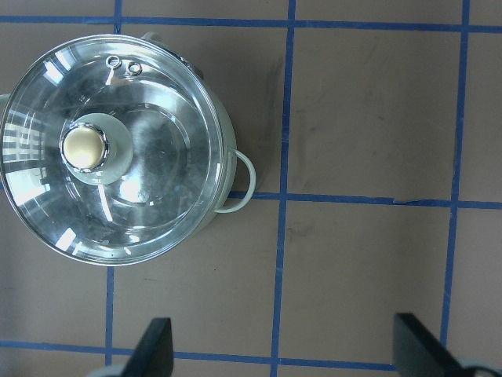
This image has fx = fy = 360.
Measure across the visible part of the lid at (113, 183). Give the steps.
True size ≈ 24.0 cm
Edges: (101, 35), (120, 264)
Size in pixels = √((120 − 101)² + (264 − 35)²) = 230 px
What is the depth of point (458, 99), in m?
0.497
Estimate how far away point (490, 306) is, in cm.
51.1
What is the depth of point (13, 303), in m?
0.537
